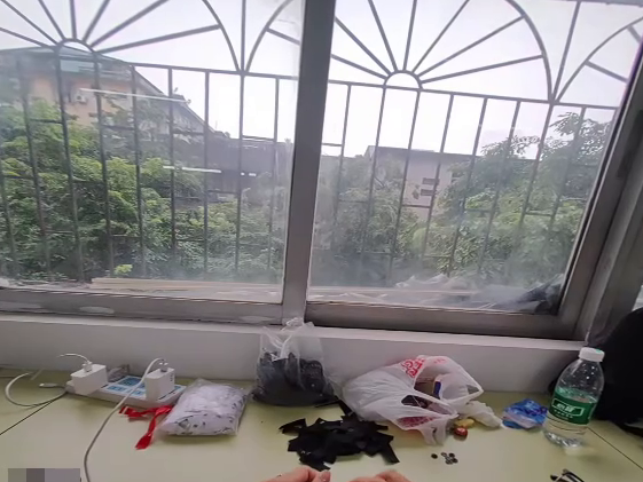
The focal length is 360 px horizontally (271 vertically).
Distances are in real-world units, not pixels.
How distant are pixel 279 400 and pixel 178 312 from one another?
359 millimetres

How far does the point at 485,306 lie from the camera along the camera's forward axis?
0.899 m

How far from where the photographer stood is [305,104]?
0.735 metres

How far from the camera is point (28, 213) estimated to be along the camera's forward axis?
568.7 cm

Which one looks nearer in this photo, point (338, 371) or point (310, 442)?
point (310, 442)

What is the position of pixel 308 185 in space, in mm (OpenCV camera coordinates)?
(-24, -140, 756)

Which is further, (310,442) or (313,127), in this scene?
(313,127)

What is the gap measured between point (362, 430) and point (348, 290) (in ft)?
2.014

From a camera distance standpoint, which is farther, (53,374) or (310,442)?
(53,374)

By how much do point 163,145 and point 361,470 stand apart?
7.619m

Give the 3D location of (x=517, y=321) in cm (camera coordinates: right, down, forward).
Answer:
(50.6, 27.4, 86.4)

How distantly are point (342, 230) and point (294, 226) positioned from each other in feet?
20.144

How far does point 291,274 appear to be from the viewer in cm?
77.6

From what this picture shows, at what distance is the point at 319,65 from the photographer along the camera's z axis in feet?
2.323

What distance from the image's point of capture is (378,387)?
0.602m

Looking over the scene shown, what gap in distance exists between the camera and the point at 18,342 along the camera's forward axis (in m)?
1.235

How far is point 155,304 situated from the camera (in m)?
0.814

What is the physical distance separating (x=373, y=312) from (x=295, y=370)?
1.226 feet

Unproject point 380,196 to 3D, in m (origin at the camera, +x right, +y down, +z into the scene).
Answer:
(1.023, -0.963, 6.347)

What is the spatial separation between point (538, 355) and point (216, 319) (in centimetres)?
78.6

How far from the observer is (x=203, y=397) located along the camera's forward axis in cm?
58.5
